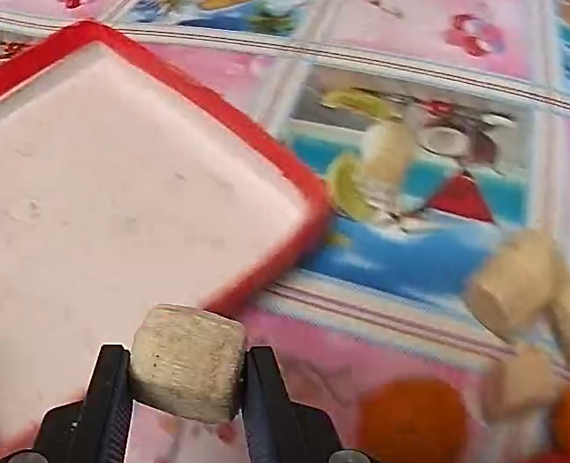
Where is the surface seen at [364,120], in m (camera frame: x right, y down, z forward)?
(0.041, -0.055, 0.267)

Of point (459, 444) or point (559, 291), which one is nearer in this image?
point (459, 444)

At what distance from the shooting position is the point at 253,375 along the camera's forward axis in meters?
0.111

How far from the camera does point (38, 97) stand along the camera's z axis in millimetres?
295

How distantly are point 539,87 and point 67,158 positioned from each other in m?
0.259

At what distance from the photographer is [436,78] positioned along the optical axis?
0.923ft

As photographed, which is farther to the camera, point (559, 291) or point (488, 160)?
point (488, 160)

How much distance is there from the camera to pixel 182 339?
4.54 inches

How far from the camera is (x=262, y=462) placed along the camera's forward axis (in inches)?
3.57

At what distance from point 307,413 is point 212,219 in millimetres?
146

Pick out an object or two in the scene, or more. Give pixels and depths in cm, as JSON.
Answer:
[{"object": "desk", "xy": [433, 28], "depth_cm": 31.1}, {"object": "white tray", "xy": [26, 232], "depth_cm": 23.4}]

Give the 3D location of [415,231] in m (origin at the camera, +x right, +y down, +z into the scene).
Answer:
(0.056, 0.000, 0.227)

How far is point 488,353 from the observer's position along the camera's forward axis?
0.633ft

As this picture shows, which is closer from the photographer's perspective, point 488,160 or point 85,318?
point 85,318

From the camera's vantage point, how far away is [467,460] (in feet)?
0.559

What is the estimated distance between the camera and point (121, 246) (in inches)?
8.92

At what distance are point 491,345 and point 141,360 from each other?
0.139 meters

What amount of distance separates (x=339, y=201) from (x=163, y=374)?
144mm
